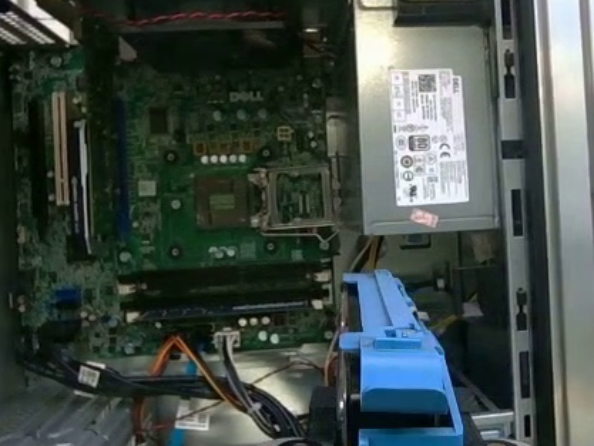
Depth comparison between the motherboard located at (212, 191) and the spot at pixel (372, 120): which is farther? Reply in plain English. -> My answer is the motherboard located at (212, 191).
The spot at pixel (298, 104) — depth? Reply in plain English. -> About 18.0 inches.
Say the depth of the spot at pixel (7, 304). Reply in plain English. -> The spot at pixel (7, 304) sits about 17.3 inches away.
Would you say the spot at pixel (7, 151) lies more than 8.9 inches from where the camera is? (yes/no) -> Yes
How far is the spot at pixel (560, 324) from where the picture was taken? Reply in plain English. -> I'd say 19.1 inches.
What's the depth of the spot at pixel (148, 130) in this frame? Reply in plain English. -> Looks like 18.0 inches.
How far away does the spot at pixel (329, 315) sit from the point where this was shot? Reply in plain English. -> Approximately 18.1 inches.
